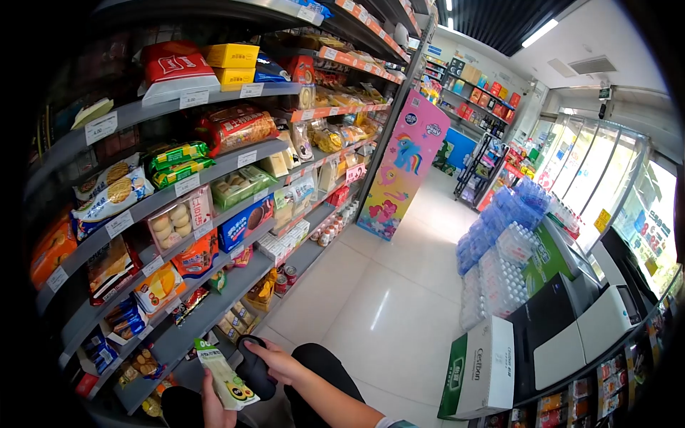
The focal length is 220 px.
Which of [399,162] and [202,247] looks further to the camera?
[399,162]

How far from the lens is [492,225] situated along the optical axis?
1.54 metres

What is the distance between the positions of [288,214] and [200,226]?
0.42 meters

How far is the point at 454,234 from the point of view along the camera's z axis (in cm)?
233.2

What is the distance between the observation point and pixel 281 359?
13.17 inches

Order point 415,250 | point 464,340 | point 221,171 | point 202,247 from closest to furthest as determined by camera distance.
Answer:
point 221,171 < point 202,247 < point 464,340 < point 415,250

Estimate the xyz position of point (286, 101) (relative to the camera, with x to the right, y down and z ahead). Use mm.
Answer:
(-188, -295, 496)

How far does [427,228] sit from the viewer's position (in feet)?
7.75

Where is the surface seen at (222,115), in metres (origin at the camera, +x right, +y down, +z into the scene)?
(-0.328, -0.239, 0.413)

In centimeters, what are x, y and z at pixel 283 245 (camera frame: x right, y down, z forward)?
(-30.9, 12.6, 86.0)

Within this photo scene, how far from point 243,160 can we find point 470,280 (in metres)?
1.75

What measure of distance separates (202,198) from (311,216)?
2.502 ft

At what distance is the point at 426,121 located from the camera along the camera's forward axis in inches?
49.08

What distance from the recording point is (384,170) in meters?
1.47

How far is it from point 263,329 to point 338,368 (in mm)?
598

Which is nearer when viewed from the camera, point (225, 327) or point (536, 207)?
point (225, 327)

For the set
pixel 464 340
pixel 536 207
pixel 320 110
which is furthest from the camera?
pixel 536 207

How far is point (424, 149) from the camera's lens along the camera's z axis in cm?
132.5

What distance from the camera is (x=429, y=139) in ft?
4.24

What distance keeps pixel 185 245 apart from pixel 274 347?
28.8cm

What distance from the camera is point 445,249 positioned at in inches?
78.71

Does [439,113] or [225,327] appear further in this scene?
[439,113]

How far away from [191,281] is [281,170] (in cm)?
40.9
